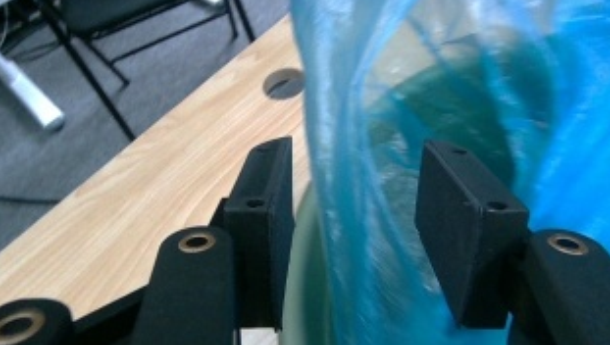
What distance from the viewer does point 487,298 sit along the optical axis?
0.077m

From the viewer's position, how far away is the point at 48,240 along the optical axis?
41.4 centimetres

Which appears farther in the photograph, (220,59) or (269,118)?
(220,59)

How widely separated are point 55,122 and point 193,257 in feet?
5.196

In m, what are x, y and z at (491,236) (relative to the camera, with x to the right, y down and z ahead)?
(0.032, 0.011, 0.072)

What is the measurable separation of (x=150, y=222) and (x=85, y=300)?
0.272ft

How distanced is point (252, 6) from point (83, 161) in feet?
2.695

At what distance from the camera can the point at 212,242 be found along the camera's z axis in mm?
72

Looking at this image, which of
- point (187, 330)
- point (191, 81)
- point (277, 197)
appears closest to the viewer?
point (187, 330)

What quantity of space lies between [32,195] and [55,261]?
1060mm

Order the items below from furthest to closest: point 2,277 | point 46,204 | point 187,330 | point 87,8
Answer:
point 46,204 > point 87,8 > point 2,277 > point 187,330

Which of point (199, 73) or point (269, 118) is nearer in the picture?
point (269, 118)

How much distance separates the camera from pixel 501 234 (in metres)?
0.071

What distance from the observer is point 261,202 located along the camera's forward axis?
7.9 cm

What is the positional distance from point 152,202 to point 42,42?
1.712m

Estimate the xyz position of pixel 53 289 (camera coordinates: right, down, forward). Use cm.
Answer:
(-22.1, 10.3, 38.2)

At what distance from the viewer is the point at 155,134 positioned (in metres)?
0.469

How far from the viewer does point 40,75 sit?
1625mm

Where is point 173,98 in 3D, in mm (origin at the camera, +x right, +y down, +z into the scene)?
(-429, -241, 1401)

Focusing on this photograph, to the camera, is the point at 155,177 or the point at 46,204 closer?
the point at 155,177

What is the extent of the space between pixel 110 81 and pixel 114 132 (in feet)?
0.849

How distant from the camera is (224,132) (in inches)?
17.77

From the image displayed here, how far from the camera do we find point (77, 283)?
0.382 meters
